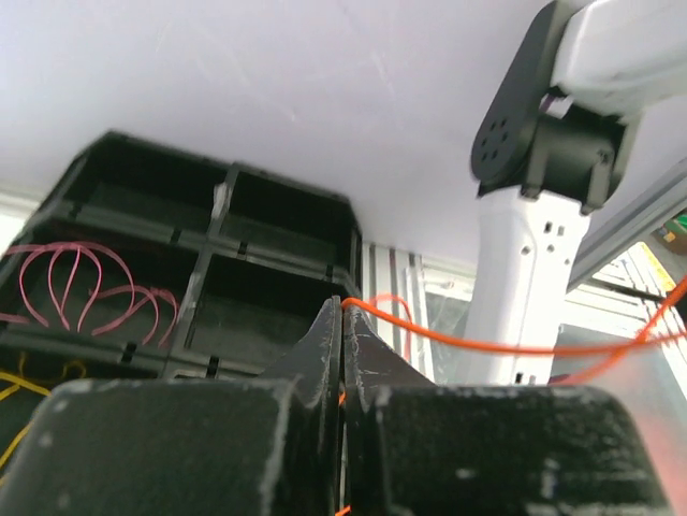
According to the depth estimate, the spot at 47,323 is 15in from the camera.
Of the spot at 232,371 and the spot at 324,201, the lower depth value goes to the spot at 232,371.
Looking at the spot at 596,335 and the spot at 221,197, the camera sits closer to the spot at 221,197.
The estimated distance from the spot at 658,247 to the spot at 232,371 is 107in.
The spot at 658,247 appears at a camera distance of 91in.
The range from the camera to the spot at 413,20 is 14in.
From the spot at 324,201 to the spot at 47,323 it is 12in.
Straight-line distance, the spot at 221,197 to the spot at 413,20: 10in.
